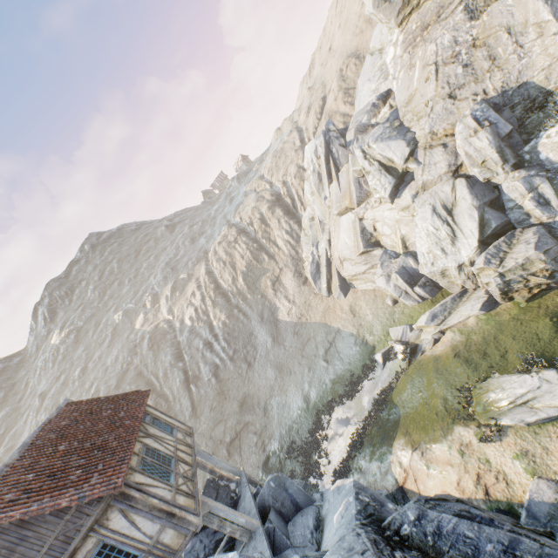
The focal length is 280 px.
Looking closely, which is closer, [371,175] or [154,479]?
[154,479]

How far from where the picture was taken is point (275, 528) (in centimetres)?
1148

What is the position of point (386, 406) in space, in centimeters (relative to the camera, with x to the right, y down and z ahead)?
(671, 796, 1739)

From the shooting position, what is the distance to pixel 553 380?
10320 millimetres

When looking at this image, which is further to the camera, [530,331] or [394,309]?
[394,309]

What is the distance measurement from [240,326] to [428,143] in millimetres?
27973

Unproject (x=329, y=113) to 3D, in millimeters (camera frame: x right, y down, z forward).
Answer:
(6980, -23003, 38844)

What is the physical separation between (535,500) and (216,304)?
37483 millimetres

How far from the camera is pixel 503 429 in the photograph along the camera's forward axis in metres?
10.9

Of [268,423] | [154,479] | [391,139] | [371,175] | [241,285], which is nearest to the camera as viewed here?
[154,479]

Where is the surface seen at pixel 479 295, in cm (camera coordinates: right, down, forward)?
(1162, 94, 1620)

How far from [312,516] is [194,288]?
4187cm

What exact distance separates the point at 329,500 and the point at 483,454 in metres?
6.62

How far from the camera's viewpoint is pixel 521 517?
7.96 m

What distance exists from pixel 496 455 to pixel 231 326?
30.4 m

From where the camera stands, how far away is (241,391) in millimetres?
30812

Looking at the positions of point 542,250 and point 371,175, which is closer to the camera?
point 542,250

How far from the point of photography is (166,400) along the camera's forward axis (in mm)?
36781

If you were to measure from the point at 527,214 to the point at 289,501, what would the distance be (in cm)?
1863

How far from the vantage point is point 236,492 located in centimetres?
1364

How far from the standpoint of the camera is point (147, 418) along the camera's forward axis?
516 inches

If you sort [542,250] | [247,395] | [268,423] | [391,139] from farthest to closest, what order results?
[247,395], [268,423], [391,139], [542,250]

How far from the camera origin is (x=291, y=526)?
39.9 ft
